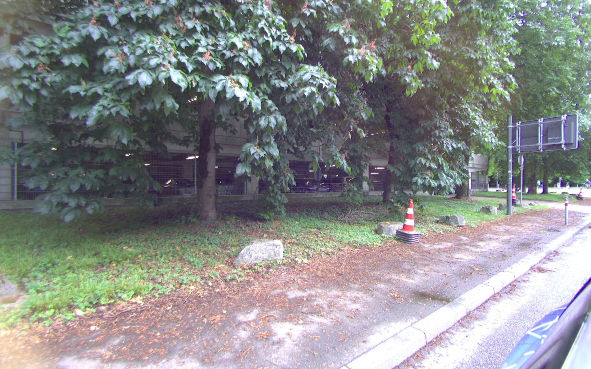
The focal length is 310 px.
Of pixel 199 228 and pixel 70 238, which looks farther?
pixel 199 228

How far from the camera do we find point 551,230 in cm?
897

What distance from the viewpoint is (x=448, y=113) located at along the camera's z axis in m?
8.85

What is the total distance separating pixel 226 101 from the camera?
3363 millimetres

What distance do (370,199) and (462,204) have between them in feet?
14.9

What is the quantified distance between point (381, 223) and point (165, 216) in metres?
5.24

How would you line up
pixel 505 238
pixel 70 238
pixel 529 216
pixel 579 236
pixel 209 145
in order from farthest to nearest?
pixel 529 216
pixel 579 236
pixel 505 238
pixel 209 145
pixel 70 238

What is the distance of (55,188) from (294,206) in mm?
7715

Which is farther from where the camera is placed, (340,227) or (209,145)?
(340,227)

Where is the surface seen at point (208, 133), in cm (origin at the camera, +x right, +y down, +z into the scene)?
(-191, -106, 703)

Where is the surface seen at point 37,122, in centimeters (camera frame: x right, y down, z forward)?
(-332, -73, 398)

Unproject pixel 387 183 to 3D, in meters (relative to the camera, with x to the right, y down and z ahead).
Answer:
(3.83, 0.11, 12.24)

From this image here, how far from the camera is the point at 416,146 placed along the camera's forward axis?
8.45 metres

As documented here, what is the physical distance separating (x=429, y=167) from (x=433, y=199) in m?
9.73

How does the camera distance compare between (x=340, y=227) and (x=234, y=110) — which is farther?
(x=340, y=227)

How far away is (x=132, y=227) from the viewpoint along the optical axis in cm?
600

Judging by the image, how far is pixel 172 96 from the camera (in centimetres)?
354

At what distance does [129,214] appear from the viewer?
6768mm

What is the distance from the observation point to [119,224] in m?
6.24

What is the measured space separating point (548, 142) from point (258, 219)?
481 inches

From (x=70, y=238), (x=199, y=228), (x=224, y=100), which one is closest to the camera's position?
(x=224, y=100)

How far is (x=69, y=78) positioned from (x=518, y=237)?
9.63 m

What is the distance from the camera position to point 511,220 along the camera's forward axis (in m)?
11.2
